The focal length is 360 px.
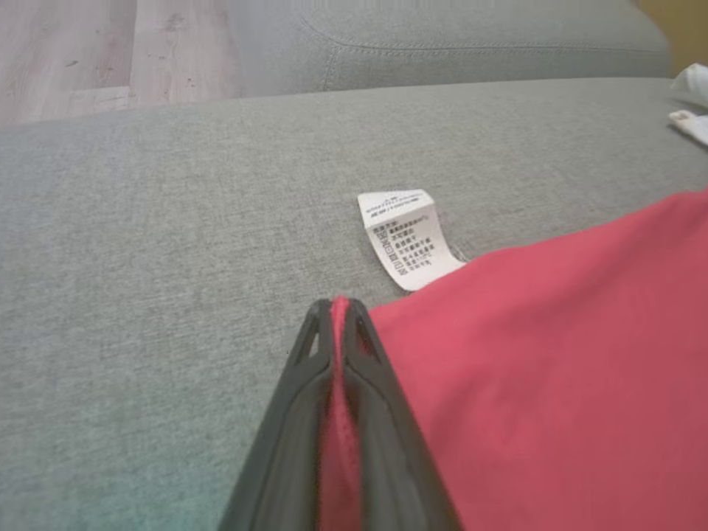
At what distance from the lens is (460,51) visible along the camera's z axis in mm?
400

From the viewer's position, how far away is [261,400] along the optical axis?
0.341ft

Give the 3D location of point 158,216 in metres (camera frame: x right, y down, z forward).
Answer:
(-0.080, -0.020, 0.145)

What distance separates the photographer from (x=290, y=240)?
0.467ft

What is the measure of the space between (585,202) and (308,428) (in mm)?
171

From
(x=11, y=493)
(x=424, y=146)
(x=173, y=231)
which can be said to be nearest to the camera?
(x=11, y=493)

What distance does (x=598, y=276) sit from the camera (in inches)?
5.42

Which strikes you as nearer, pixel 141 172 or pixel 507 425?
pixel 507 425

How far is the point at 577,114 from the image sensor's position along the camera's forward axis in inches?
9.43

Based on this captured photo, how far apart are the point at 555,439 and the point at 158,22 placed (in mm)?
1422

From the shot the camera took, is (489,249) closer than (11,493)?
No

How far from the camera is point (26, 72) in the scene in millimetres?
854

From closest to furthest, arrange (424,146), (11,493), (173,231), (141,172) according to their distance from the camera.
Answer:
(11,493), (173,231), (141,172), (424,146)

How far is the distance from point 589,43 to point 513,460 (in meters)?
0.534

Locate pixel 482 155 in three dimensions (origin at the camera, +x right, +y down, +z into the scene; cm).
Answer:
(6.7, -5.7, 19.3)

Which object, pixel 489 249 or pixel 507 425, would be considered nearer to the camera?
pixel 507 425

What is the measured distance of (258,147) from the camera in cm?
18.2

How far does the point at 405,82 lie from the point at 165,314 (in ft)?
1.192

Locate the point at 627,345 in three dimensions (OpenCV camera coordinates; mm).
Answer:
(93, 27, 123)

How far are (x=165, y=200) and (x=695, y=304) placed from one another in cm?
21.3

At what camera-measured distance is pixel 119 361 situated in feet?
0.348

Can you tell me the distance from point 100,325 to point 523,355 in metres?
0.138

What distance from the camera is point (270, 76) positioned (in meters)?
0.446
